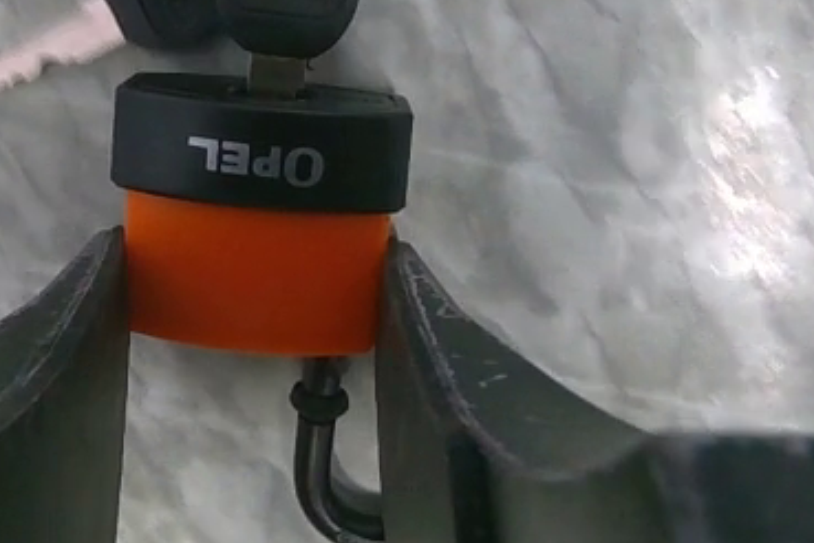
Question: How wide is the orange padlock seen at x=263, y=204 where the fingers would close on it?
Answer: Roughly 41 mm

